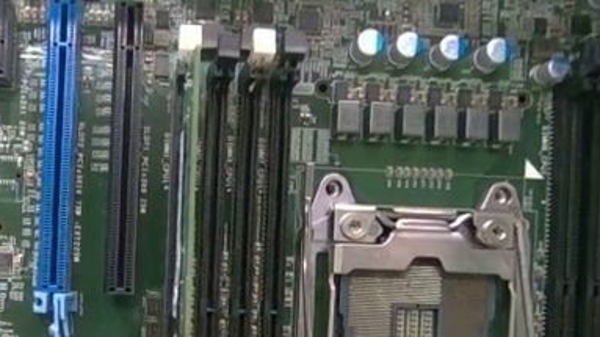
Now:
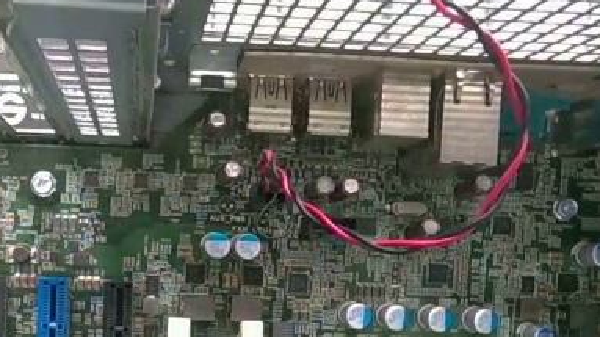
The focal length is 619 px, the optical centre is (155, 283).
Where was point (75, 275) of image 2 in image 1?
[86, 8]
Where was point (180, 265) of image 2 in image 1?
[191, 1]
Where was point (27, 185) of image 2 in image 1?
out of view
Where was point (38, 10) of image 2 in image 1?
out of view
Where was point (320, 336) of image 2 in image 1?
[331, 74]
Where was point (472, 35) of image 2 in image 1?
out of view
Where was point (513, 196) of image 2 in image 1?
out of view
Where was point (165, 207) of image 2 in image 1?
out of view
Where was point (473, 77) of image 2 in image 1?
out of view
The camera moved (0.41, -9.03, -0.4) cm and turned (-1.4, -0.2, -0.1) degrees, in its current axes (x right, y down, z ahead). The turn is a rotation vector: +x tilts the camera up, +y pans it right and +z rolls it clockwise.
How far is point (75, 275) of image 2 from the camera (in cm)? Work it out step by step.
Same point in image 1: (86, 8)
Lens distortion: small
With the camera's turn undone = (86, 8) rotated by (1.4, 0.2, 0.1) degrees = (88, -10)
Parallax in y = -10 − 275 = -285 px
Pixels from centre = -10 − 283 = -293 px
Depth = (focal length × move down − pixels from centre × move ahead) ÷ parallax = (619 × (-9.03) − (-293) × (-0.4)) ÷ (-285) = (-5589.57 − 117.2) ÷ (-285) = -5706.77 ÷ (-285) = 20.0 cm
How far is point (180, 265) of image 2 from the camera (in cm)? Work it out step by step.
Same point in image 1: (191, 1)
Lens distortion: small
With the camera's turn undone = (191, 1) rotated by (1.4, 0.2, 0.1) degrees = (194, -17)
Parallax in y = -17 − 265 = -282 px
Pixels from centre = -17 − 283 = -300 px
Depth = (focal length × move down − pixels from centre × move ahead) ÷ parallax = (619 × (-9.03) − (-300) × (-0.4)) ÷ (-282) = (-5589.57 − 120) ÷ (-282) = -5709.57 ÷ (-282) = 20.2 cm
